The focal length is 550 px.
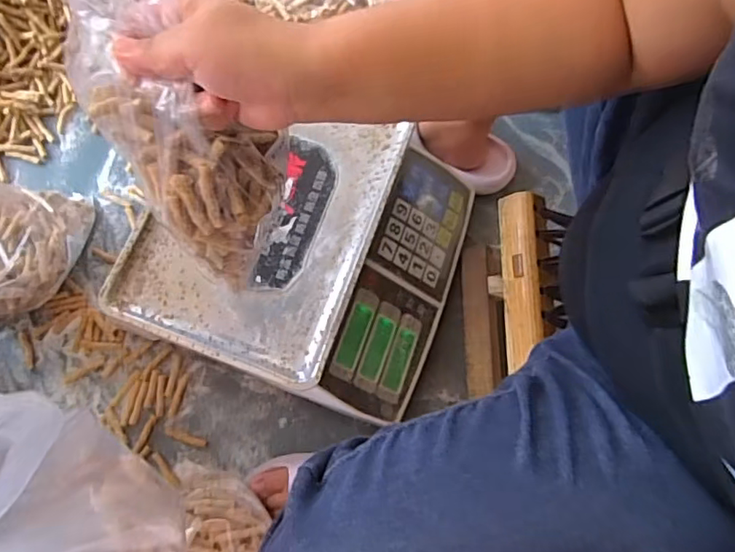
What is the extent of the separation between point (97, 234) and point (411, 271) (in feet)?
1.333

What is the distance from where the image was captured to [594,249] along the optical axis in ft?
1.172

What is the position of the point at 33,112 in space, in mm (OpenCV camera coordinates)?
(-462, -225, 711)

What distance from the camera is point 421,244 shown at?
65.5 centimetres

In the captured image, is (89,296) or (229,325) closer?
(229,325)

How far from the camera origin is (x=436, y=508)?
0.225 m

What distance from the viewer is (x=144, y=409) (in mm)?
614

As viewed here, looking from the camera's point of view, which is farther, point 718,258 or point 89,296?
point 89,296

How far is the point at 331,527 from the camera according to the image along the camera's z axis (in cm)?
22.5

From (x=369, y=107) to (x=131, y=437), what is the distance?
488 millimetres

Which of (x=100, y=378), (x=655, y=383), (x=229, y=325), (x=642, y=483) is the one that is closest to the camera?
(x=642, y=483)

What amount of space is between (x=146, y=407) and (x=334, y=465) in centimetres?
41.5

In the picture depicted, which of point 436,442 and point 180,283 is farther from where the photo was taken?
point 180,283

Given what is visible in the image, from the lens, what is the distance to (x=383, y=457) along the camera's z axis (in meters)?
0.264

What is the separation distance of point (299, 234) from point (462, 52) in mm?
317

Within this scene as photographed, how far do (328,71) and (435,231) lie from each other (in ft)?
1.289

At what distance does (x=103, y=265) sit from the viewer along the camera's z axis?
67.1 centimetres

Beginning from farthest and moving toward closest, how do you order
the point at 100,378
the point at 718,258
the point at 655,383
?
the point at 100,378 > the point at 655,383 > the point at 718,258

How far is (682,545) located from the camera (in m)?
0.247

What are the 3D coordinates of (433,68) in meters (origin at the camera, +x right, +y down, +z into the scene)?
(0.035, -0.113, 0.308)

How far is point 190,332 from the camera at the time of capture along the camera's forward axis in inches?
21.09

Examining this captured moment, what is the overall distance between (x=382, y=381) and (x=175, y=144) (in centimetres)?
36.3

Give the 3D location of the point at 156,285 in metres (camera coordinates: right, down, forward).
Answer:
(-0.222, 0.010, 0.555)
